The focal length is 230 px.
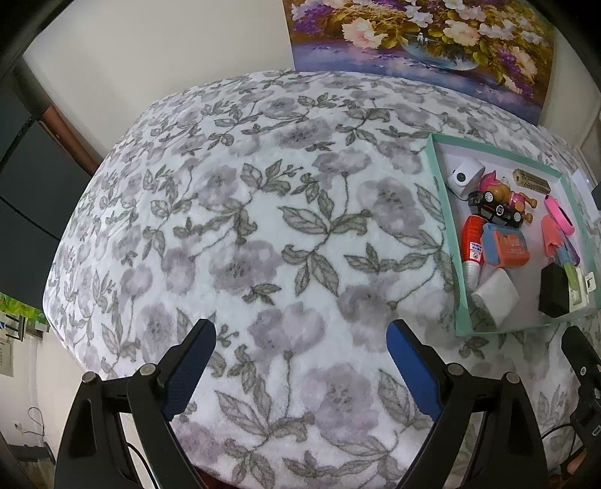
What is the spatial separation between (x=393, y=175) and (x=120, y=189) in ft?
1.53

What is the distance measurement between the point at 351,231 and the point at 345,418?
0.558 ft

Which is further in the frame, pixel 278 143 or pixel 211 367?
pixel 278 143

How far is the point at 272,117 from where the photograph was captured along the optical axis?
0.32m

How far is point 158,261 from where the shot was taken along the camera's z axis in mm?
244

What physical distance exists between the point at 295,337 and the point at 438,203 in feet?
0.66

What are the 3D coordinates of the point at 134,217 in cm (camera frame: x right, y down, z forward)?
(-25.5, -6.4, 28.7)

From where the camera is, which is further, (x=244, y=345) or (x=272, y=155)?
(x=272, y=155)

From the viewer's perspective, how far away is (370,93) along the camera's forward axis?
308mm

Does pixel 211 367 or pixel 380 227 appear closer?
pixel 211 367

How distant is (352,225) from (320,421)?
18.2cm

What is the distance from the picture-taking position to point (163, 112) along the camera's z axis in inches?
17.08

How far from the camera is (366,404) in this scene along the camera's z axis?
0.16m

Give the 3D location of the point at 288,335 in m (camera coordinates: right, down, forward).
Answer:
(-0.009, 0.066, 0.190)

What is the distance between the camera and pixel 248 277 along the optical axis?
217 mm

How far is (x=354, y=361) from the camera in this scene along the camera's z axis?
0.17 metres

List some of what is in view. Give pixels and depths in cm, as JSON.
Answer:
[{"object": "teal-rimmed tray", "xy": [462, 307], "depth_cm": 14.9}, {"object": "blanket", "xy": [225, 226], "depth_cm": 24.5}]

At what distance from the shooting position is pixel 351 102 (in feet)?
0.99
